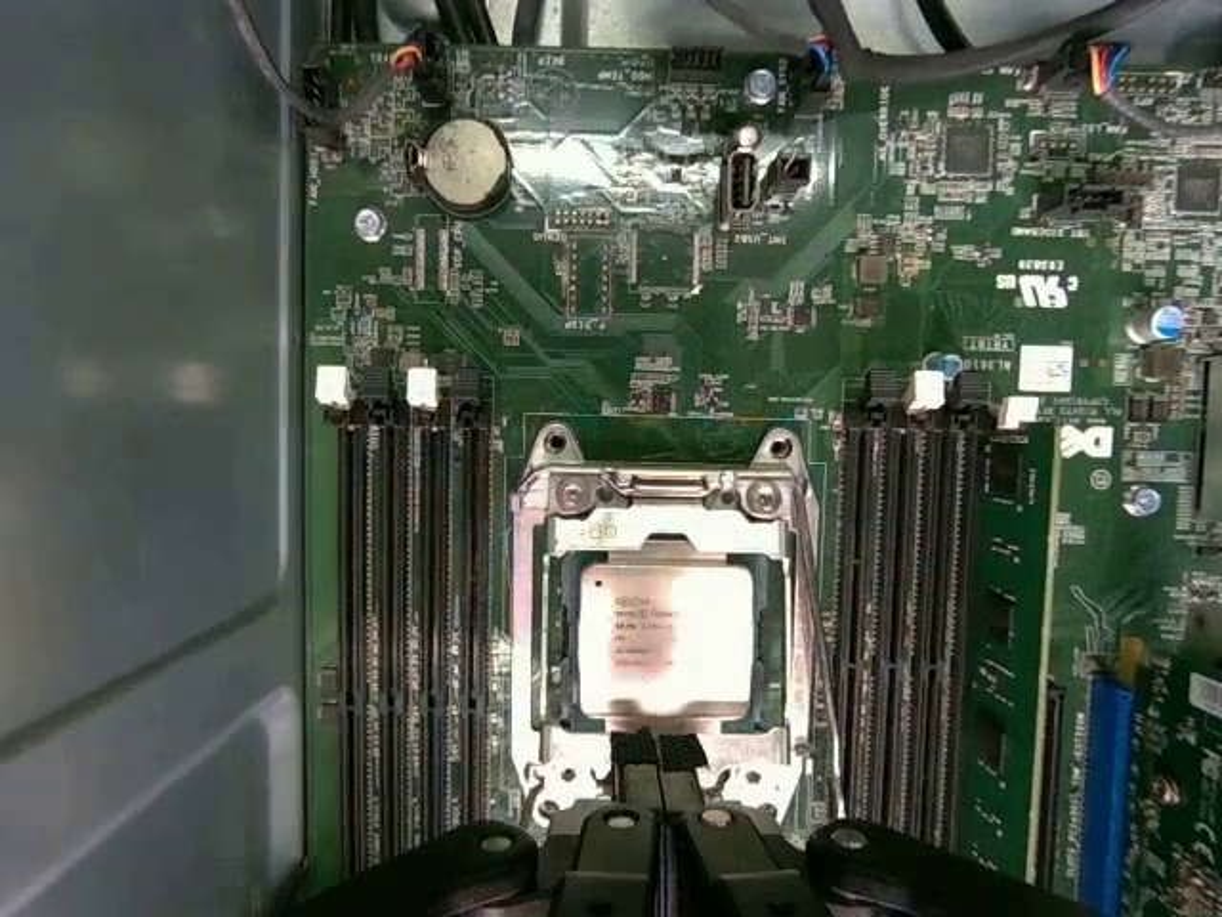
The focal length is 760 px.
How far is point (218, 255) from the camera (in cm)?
15.1
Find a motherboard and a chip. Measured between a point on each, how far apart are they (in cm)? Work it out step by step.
Motherboard: pixel (766, 405), depth ~ 19.0 cm
Chip: pixel (969, 144), depth ~ 18.6 cm
Difference in the image plane ~ 8.2 cm
Depth difference = 19.0 - 18.6 = 0.4 cm
Total distance = sqrt(difference in the image plane**2 + depth difference**2) = sqrt(8.2**2 + 0.4**2) = 8.2 cm
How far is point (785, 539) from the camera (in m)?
0.186
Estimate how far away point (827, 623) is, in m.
0.192
